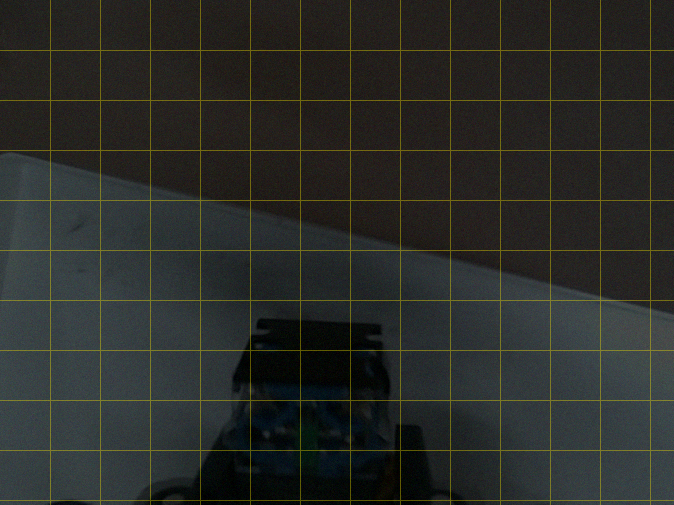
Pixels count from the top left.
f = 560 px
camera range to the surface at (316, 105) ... 12 inches
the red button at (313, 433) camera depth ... 5 inches
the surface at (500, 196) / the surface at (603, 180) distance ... 2 inches
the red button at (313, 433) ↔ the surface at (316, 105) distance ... 8 inches
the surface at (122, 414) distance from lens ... 10 inches
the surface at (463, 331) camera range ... 11 inches
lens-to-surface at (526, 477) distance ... 10 inches
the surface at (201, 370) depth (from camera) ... 10 inches
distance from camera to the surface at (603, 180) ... 11 inches
